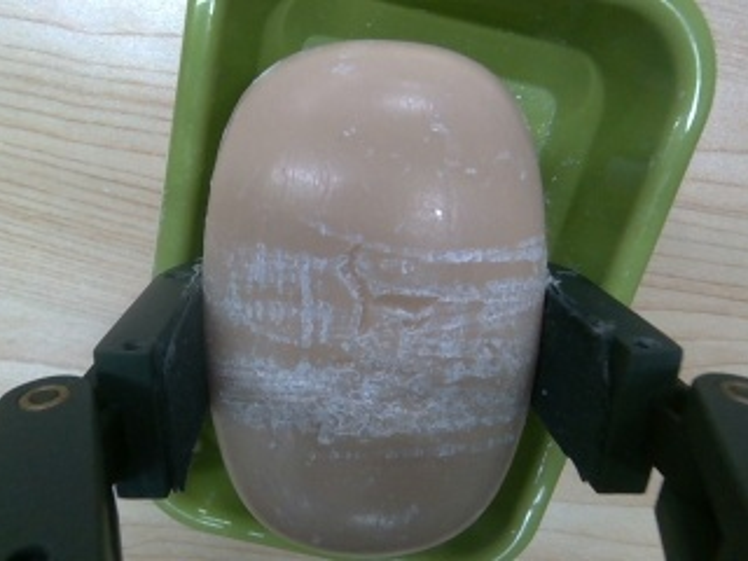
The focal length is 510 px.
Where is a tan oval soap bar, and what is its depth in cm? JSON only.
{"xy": [375, 281], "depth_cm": 7.0}
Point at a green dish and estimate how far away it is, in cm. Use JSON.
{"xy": [604, 64], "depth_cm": 10.8}
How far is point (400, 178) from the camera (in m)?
0.07
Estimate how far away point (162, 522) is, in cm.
15.8
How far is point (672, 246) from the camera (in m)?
0.13
